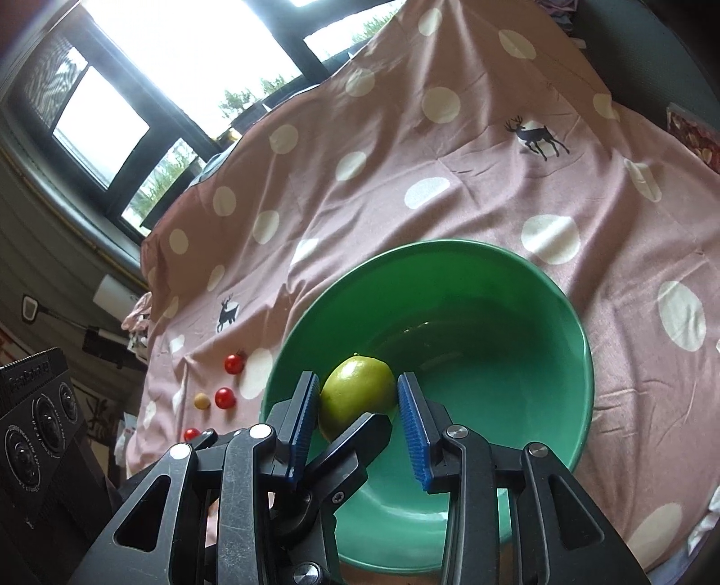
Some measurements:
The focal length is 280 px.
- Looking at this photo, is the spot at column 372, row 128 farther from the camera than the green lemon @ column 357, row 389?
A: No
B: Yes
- B
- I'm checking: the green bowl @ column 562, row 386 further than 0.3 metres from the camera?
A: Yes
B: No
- B
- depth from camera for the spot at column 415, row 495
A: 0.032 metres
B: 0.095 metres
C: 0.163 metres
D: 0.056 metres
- C
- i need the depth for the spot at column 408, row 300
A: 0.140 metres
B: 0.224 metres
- B
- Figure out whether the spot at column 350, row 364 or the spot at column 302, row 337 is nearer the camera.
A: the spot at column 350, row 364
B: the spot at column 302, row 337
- A
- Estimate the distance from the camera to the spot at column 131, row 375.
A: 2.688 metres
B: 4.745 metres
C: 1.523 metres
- C
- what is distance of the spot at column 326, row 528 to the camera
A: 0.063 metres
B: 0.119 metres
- A
